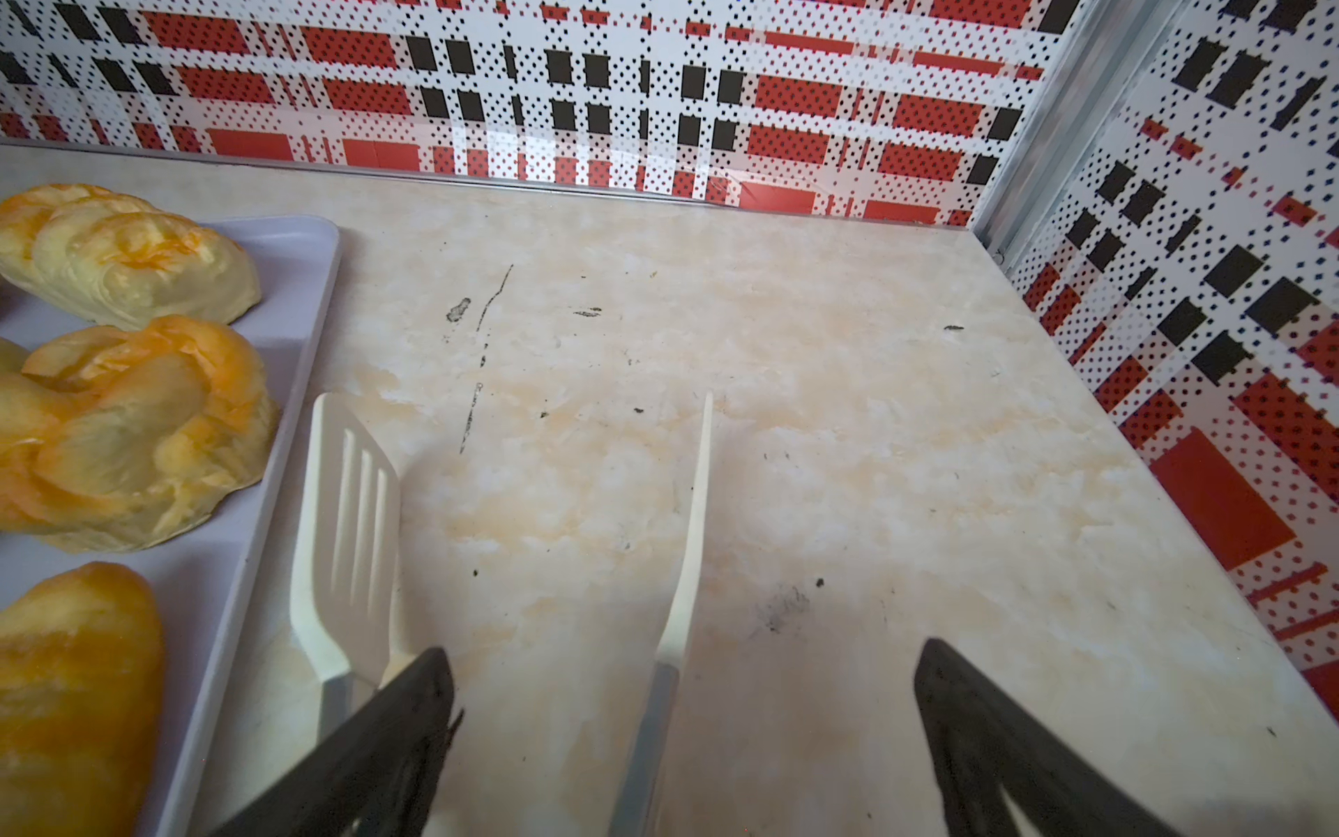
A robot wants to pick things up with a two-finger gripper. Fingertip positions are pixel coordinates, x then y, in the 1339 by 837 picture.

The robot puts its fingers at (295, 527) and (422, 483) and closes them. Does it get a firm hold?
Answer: Yes

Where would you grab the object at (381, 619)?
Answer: [[267, 580], [440, 536]]

